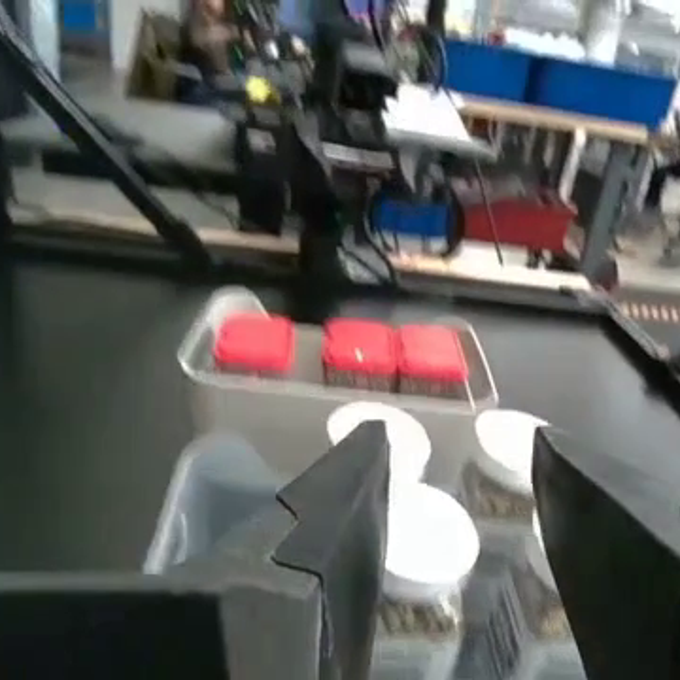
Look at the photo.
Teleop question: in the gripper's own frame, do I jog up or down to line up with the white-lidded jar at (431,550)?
down
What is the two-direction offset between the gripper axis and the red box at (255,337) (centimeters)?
10.8 cm left, then 8.2 cm down
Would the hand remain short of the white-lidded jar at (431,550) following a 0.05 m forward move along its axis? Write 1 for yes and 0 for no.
1
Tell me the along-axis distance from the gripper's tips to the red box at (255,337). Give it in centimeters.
28.3 cm
